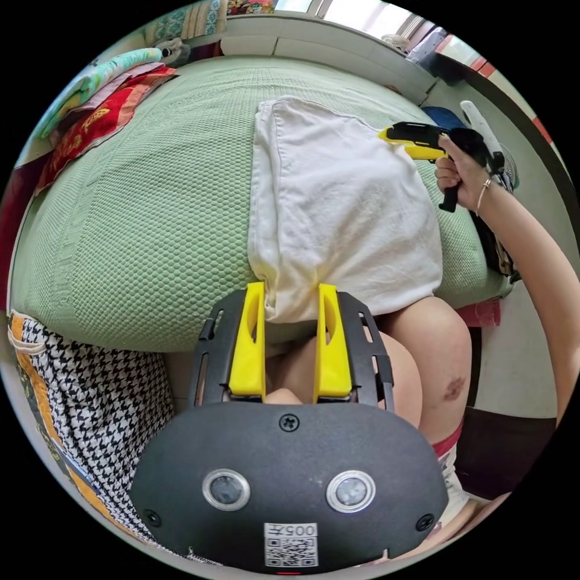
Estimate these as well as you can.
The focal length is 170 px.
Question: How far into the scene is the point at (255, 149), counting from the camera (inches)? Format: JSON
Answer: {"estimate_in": 7.3}

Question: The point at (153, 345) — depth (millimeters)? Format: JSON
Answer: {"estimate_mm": 177}

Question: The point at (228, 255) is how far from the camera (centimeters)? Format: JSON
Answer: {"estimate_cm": 17.7}

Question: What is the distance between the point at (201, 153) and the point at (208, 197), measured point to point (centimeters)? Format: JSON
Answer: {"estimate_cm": 8.3}

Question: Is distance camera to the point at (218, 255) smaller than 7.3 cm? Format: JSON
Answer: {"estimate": false}

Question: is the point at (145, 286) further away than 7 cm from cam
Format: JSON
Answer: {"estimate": true}

